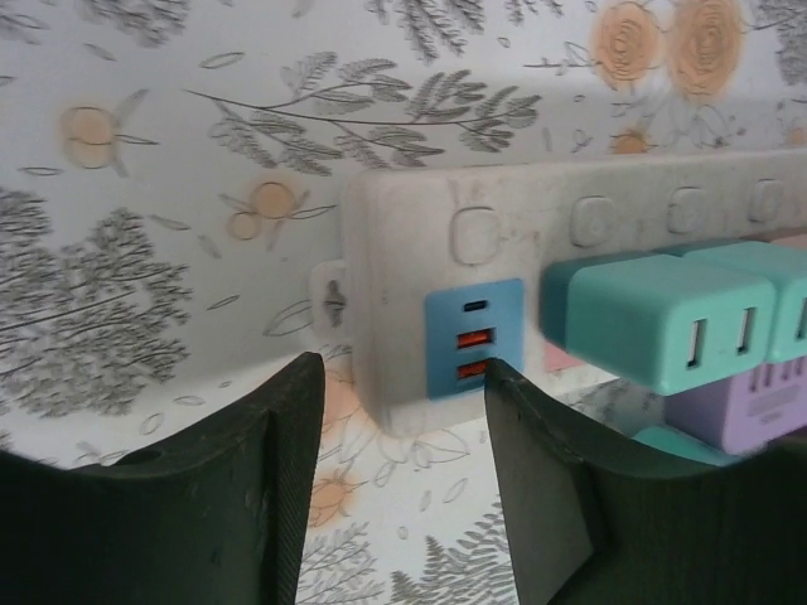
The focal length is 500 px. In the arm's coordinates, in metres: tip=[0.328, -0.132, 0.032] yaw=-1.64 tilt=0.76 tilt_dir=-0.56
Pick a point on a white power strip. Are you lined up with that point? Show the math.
White power strip: at (424, 232)
Going straight down, the gripper lands at: (402, 365)
Gap right in the picture ~ 0.002 m
Gap up in the picture ~ 0.040 m
Picture right, in the arm's axes = (cos(yaw), sin(yaw)) = (cos(-1.64), sin(-1.64)) = (-0.069, -0.998)
Picture up, in the arm's axes = (-sin(yaw), cos(yaw)) = (0.998, -0.069)
Move = gap right * picture right + gap up * picture up = 0.002 * (-0.069, -0.998) + 0.040 * (0.998, -0.069) = (0.040, -0.005) m
Target = tip + move = (0.328, -0.132) + (0.040, -0.005) = (0.368, -0.137) m
Length of the move = sqrt(0.040**2 + (-0.005)**2) = 0.040 m
Lined up (within 0.02 m)? 0.040 >= 0.02, so no
